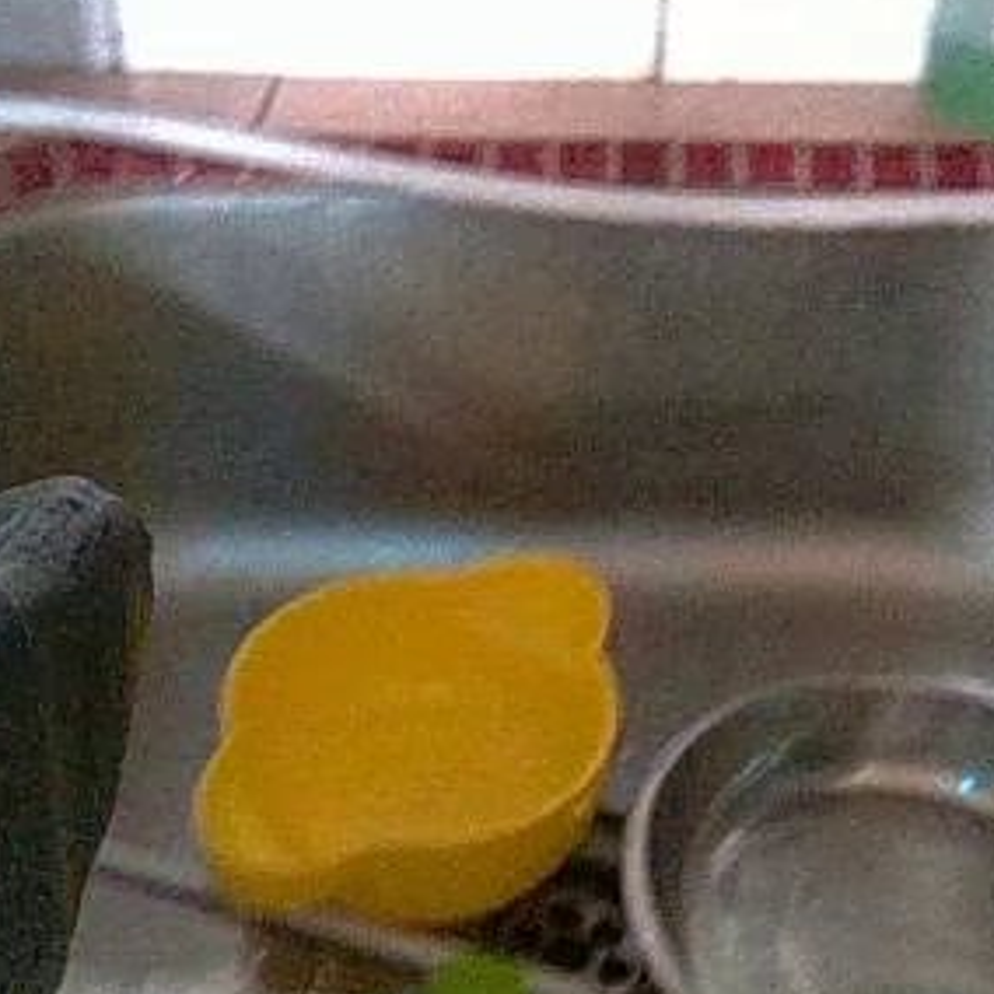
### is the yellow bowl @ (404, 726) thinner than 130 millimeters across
yes

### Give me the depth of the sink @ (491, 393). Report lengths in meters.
Looking through the camera, the sink @ (491, 393) is about 0.439 meters away.

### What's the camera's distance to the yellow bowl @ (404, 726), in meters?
The yellow bowl @ (404, 726) lies at roughly 0.356 meters from the camera.

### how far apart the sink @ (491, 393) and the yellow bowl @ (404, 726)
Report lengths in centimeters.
The distance of the sink @ (491, 393) from the yellow bowl @ (404, 726) is about 12.3 centimeters.

